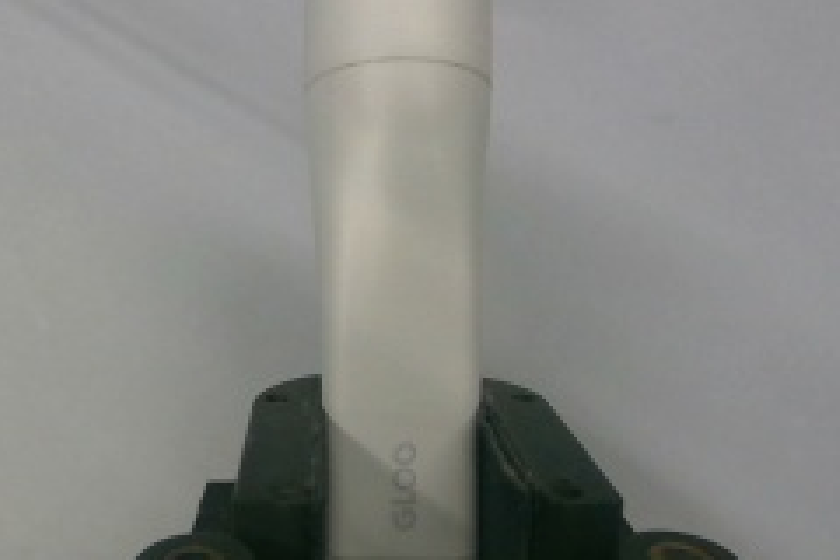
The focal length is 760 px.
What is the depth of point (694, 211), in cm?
15.5
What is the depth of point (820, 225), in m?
0.15
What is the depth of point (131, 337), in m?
0.15
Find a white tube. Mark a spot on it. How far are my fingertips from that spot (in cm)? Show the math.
Where the fingertips would meet: pixel (387, 442), depth ≈ 11.2 cm
White tube: pixel (397, 309), depth ≈ 9.2 cm
Ahead = object depth − fingertip depth = 9.2 − 11.2 = -2.0 cm
Right of the fingertips ≈ 0.0 cm
Down from the fingertips ≈ -1.7 cm
Straight-line distance = √(ahead² + right² + down²) = √((-2.0)² + 0.0² + (-1.7)²) = 2.6 cm
